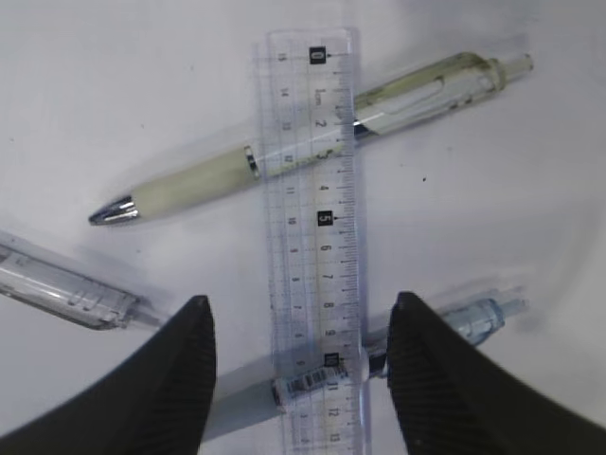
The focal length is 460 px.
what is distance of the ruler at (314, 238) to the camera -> 16.2 centimeters.
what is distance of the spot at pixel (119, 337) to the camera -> 16.4 centimeters.
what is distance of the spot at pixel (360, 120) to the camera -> 14.8 centimeters.
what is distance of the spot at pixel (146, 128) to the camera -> 15.1 centimeters.
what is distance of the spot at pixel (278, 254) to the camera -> 16.2 centimeters.
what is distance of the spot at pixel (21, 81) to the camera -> 14.5 centimeters.
